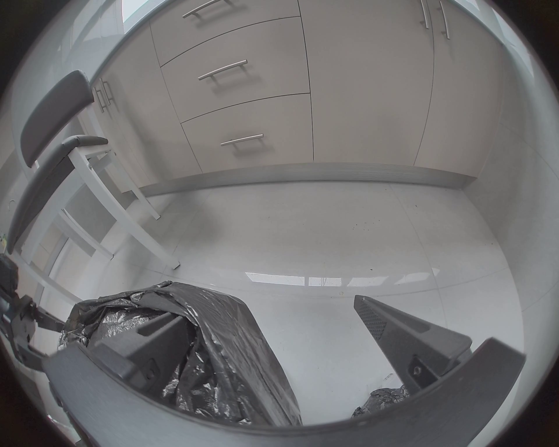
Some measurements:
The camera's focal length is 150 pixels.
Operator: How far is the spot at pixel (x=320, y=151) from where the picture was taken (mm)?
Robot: 457 mm
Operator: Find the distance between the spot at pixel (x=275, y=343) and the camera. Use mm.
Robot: 258 mm
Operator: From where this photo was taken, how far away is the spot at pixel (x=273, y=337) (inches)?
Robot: 10.5 in
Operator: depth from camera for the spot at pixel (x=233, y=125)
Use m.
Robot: 0.426 m
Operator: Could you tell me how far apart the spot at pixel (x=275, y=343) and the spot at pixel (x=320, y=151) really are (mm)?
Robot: 538 mm
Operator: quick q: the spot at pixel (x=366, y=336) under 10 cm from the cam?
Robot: No
